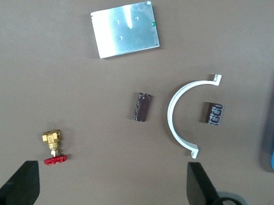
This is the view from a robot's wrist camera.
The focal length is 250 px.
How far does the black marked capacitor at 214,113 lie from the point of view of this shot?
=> 56.2 cm
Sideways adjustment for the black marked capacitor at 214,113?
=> 20.0 cm to the right
